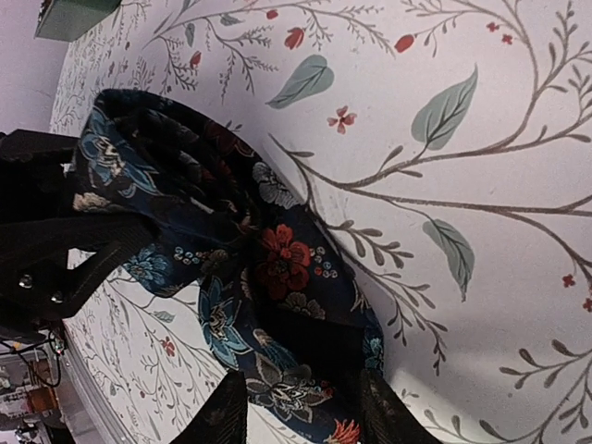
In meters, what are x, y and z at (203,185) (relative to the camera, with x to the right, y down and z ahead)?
(-0.036, -0.013, 0.116)

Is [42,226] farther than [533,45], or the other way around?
[42,226]

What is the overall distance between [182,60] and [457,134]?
0.570 ft

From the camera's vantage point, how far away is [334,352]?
104mm

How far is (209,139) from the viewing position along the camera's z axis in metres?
0.128

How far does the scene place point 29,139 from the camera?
10.6 centimetres

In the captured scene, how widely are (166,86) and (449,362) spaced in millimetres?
220

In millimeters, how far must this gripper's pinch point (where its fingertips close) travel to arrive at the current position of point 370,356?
25

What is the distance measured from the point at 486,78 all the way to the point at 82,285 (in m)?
0.178

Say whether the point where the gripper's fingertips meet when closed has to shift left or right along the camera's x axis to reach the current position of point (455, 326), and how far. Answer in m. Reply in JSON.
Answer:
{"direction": "right", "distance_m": 0.050}

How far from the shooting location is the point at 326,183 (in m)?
0.118

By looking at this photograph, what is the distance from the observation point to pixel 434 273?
9.4cm

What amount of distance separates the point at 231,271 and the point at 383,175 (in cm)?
6.9

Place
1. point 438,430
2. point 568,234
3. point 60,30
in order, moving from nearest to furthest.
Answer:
1. point 568,234
2. point 438,430
3. point 60,30

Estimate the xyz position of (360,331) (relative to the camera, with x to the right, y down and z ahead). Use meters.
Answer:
(0.022, 0.038, 0.102)

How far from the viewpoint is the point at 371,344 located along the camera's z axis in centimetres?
10.1

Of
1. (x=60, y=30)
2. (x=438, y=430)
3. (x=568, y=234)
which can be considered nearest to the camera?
(x=568, y=234)

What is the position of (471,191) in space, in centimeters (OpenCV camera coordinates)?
(5.4, -0.9, 8.7)

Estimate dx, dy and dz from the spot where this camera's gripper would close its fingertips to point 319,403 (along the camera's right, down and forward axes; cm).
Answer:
(0.6, 1.1, 0.3)

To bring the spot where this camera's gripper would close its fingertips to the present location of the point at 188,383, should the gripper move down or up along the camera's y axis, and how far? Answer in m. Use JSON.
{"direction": "down", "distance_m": 0.054}

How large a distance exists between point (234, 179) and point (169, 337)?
126mm

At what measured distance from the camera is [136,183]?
9.4 cm

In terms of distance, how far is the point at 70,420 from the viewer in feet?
1.825

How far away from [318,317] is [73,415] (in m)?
0.774

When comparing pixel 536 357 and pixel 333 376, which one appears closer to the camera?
pixel 536 357

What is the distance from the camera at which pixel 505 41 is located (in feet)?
0.250

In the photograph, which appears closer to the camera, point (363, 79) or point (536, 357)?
point (536, 357)
